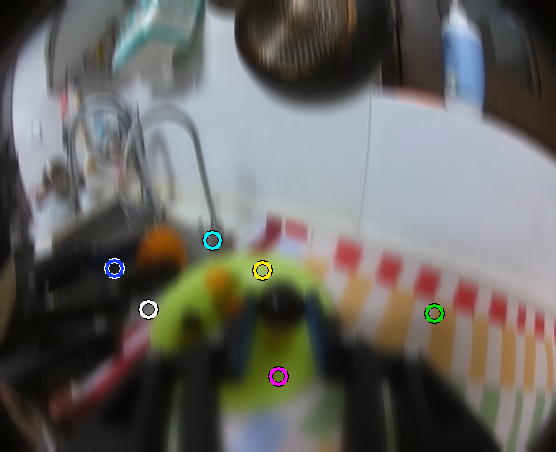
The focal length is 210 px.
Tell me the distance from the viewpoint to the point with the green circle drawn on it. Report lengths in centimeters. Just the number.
22.5

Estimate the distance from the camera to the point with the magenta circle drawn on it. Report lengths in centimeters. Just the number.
17.9

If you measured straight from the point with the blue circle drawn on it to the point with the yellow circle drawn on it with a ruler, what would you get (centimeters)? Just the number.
20.3

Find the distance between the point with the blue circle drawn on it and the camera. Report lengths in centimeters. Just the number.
12.5

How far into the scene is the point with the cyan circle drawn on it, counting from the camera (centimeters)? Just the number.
35.5

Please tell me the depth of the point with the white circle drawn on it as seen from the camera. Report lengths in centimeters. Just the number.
26.7

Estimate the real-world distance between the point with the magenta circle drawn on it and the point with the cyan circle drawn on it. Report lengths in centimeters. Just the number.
24.9

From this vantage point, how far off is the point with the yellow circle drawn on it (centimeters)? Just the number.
30.1

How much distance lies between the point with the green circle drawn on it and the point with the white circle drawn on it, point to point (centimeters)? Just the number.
41.2

